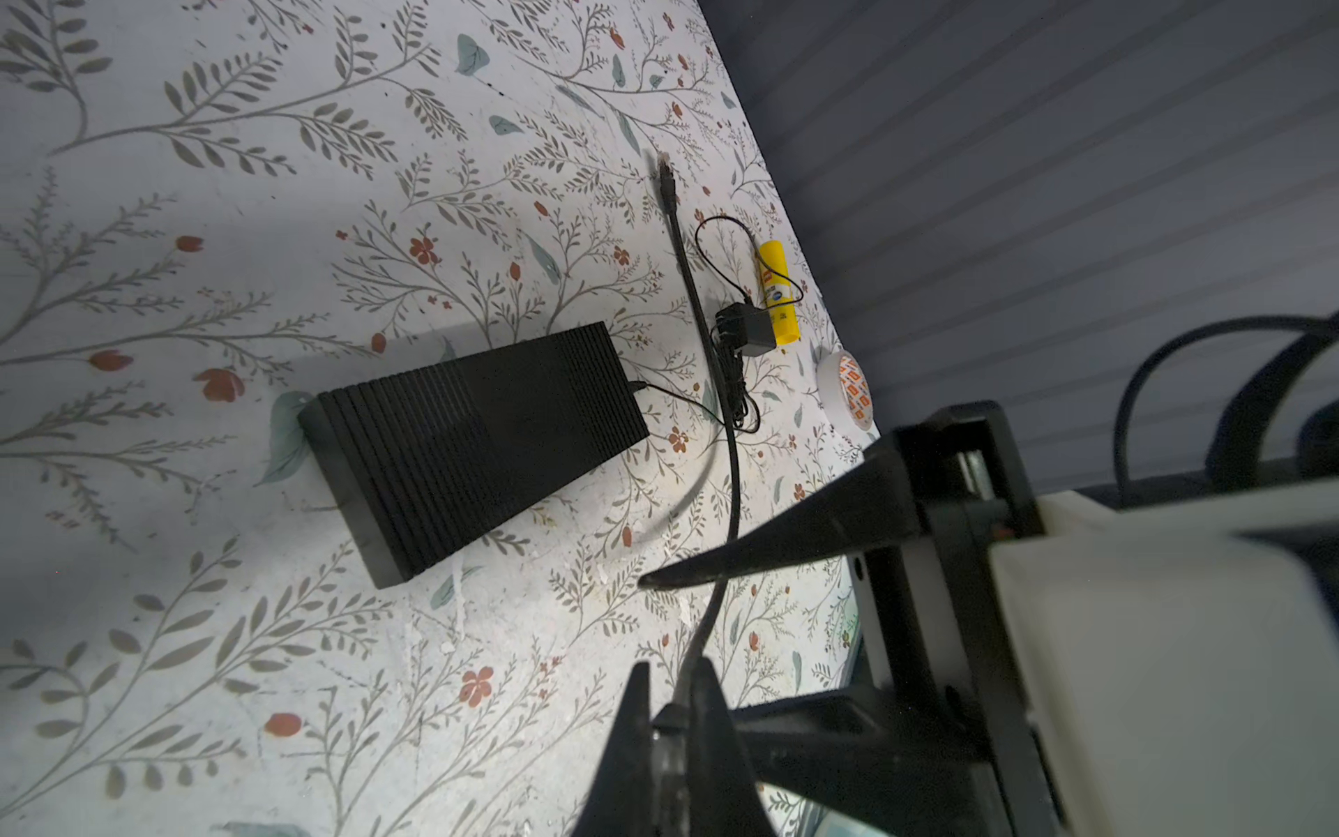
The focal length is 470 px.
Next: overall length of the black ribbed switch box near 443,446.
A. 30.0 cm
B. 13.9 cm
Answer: B.
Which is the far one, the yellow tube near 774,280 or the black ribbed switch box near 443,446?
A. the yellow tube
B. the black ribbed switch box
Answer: A.
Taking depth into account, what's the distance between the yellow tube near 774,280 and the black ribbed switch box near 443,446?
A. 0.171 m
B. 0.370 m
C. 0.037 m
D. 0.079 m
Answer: B.
